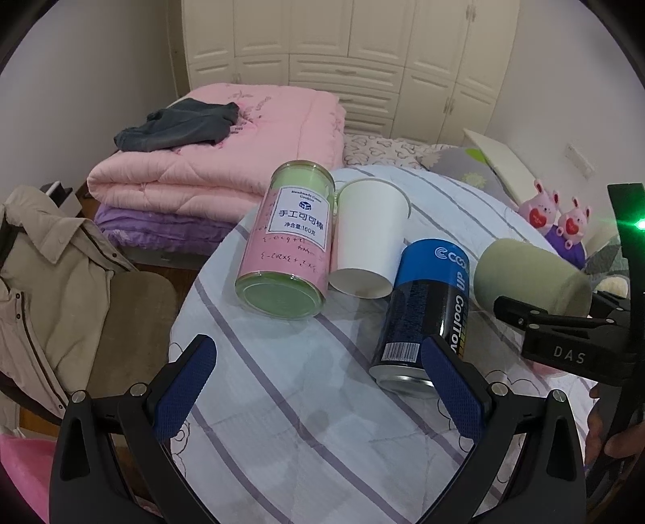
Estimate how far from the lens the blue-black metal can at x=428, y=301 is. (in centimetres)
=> Approx. 15.1 centimetres
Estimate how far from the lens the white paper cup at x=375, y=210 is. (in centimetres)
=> Approx. 19.3 centimetres
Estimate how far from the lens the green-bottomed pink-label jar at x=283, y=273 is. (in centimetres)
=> Approx. 15.4 centimetres
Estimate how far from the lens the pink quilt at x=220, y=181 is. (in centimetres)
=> Approx. 63.9 centimetres
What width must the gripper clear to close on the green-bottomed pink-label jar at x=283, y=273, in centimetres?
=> Approx. 6.0 centimetres
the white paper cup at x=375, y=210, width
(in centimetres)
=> Approx. 5.6 centimetres
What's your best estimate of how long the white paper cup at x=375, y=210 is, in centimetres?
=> Approx. 10.3 centimetres
